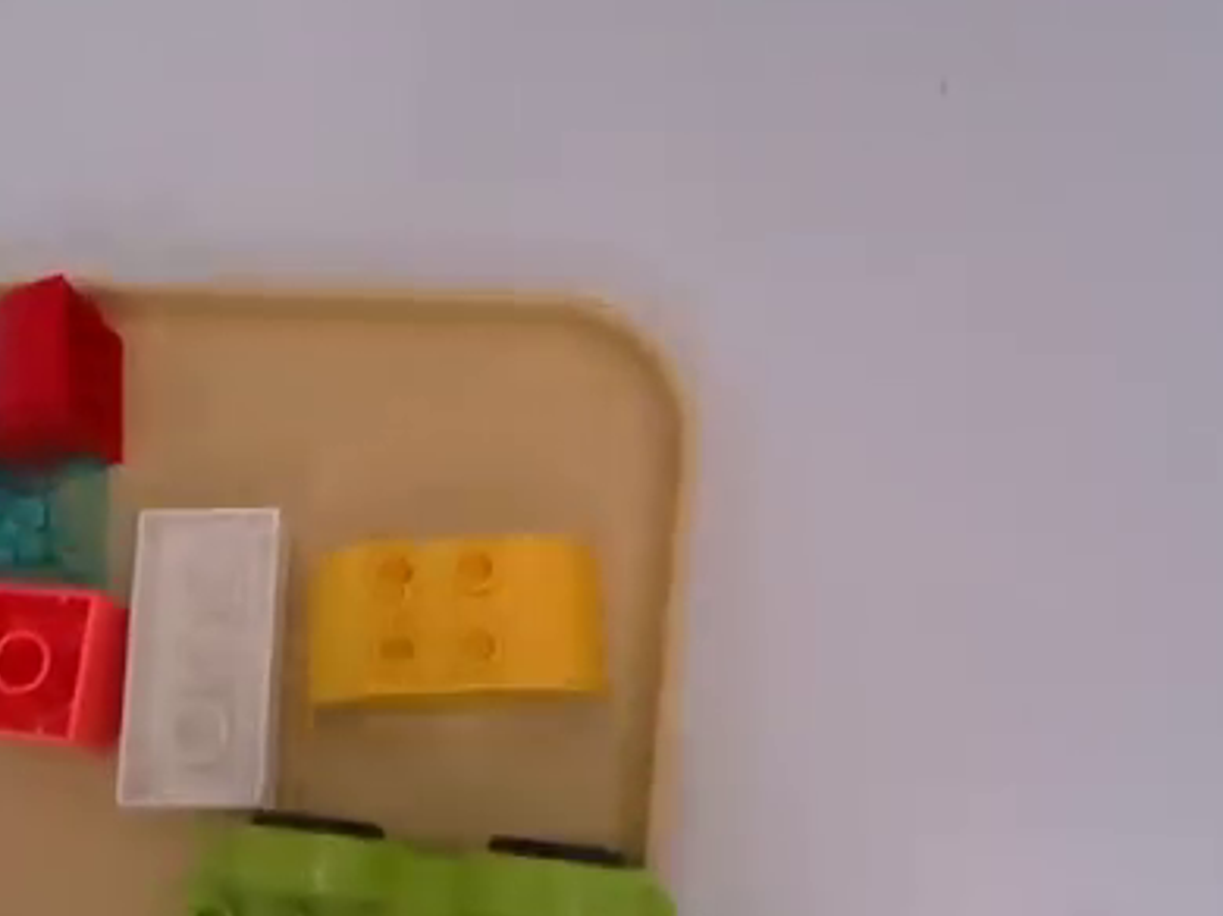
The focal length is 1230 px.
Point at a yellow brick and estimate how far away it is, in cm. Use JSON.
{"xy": [453, 625], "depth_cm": 24.4}
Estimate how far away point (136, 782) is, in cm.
25.5
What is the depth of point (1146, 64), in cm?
26.8
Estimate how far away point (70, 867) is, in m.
0.268
